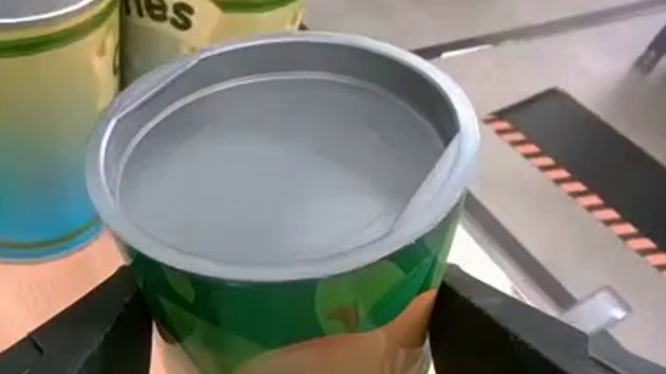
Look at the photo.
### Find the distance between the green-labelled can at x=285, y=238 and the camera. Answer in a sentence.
In camera coordinates, the green-labelled can at x=285, y=238 has a depth of 9.4 centimetres.

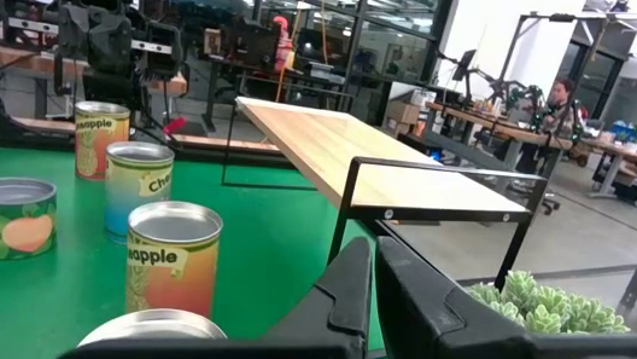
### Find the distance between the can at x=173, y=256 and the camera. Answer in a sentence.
In camera coordinates, the can at x=173, y=256 has a depth of 28.8 centimetres.

